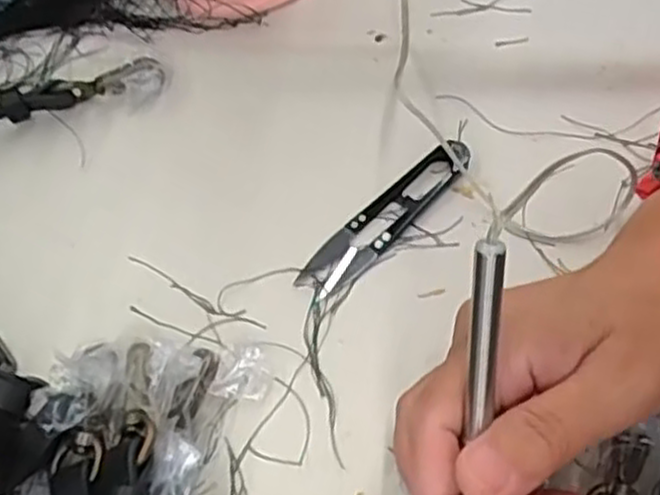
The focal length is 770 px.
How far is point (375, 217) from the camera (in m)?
0.350
